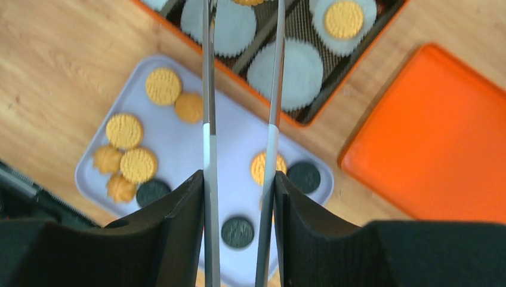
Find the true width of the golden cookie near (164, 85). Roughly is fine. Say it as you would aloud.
forty-six millimetres
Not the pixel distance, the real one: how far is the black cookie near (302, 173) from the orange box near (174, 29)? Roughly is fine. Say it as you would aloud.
two hundred thirty-seven millimetres
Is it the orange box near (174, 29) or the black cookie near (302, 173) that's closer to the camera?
the orange box
